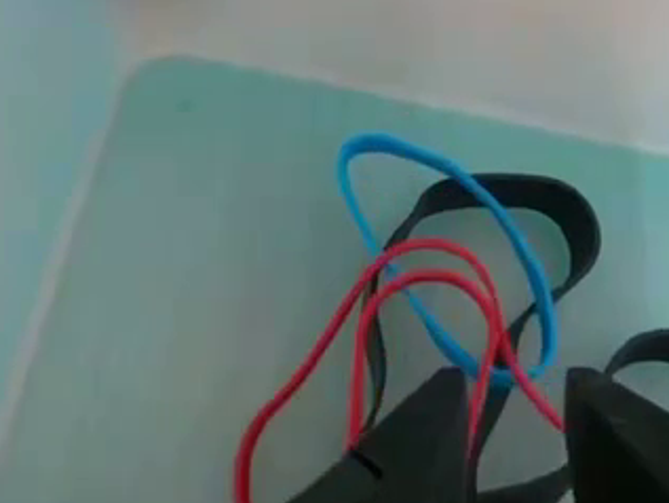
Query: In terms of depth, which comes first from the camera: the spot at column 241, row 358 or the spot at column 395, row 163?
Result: The spot at column 241, row 358 is nearer the lens.
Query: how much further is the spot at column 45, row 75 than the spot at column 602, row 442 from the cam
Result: Just about 9.0 cm.
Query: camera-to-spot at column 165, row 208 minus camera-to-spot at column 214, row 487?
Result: The spot at column 165, row 208 is 3.0 cm farther back.
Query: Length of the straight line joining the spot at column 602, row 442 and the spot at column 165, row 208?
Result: Around 13.2 cm.
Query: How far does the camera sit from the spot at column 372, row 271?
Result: 16.0 cm from the camera.
